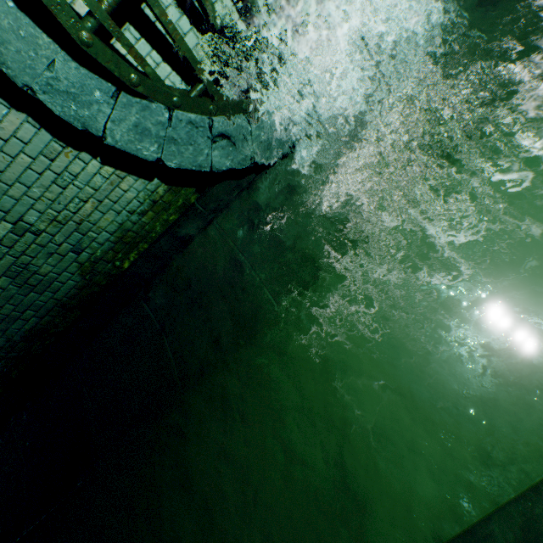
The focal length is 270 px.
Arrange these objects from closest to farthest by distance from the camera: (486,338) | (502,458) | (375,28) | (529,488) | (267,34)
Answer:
(529,488) < (502,458) < (486,338) < (267,34) < (375,28)

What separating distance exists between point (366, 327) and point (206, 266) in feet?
5.85

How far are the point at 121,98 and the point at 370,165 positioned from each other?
7.01ft

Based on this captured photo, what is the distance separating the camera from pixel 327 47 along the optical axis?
250cm

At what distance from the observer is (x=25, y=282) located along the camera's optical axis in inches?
109

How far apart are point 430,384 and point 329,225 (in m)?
1.49

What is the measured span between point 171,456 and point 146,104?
300 centimetres

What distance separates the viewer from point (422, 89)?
258 centimetres

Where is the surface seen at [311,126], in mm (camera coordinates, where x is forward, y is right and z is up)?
(2744, 407, 1462)

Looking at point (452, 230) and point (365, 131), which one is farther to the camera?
point (365, 131)

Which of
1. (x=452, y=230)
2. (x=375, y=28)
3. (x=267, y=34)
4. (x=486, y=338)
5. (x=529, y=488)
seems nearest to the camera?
(x=529, y=488)

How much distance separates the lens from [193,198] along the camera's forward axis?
2980 millimetres

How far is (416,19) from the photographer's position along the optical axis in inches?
107

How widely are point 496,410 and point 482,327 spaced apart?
1.52ft

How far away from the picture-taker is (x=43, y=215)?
8.13 ft

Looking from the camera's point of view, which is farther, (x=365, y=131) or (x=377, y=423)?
(x=365, y=131)

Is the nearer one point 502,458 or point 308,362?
point 502,458

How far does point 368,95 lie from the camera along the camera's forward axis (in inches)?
108

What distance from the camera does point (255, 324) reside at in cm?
251

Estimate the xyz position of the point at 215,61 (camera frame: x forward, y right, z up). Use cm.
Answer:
(233, -48, 180)

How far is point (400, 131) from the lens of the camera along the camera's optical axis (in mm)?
2555

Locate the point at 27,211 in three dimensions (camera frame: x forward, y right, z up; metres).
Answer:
(2.41, -2.17, 0.53)

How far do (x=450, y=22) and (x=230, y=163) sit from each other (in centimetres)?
250
